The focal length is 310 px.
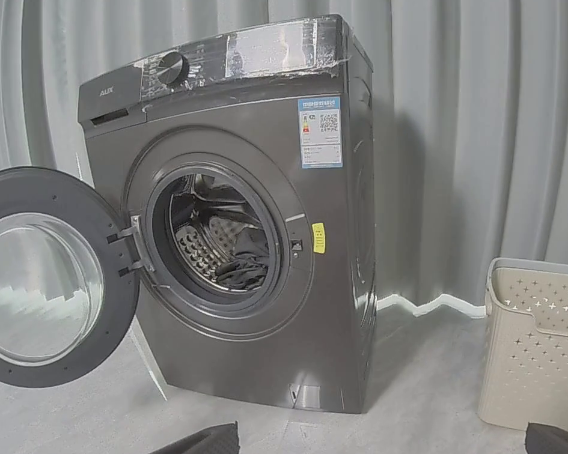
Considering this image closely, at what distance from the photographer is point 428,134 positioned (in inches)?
34.58

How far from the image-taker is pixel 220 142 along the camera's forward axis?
565mm

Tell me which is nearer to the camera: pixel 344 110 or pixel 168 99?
pixel 344 110

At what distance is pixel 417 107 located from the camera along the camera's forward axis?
87.6 cm

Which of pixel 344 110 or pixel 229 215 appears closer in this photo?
pixel 344 110

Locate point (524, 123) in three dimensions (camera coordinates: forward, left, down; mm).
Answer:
(785, -733, -365)

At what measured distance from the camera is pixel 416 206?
96.6cm

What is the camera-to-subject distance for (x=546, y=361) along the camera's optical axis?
0.421 meters

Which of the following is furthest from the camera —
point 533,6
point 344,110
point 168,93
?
point 533,6

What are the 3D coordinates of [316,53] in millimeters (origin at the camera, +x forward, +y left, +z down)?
(447, -37, -261)

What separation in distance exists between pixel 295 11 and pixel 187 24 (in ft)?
1.288

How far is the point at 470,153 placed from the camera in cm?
88.9

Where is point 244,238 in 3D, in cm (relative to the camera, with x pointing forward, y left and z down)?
(74.9, 9.3, 2.5)

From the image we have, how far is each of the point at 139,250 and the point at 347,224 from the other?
1.590ft

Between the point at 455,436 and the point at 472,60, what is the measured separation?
1076 mm

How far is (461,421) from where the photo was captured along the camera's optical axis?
0.572 m

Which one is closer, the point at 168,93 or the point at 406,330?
the point at 168,93

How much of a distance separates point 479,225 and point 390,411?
0.686 metres

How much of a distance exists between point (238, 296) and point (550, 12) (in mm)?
1209

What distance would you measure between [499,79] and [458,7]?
270 millimetres

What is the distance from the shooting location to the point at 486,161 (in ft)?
2.824

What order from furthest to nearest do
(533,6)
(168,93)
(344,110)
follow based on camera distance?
(533,6) → (168,93) → (344,110)

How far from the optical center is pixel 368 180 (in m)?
0.701
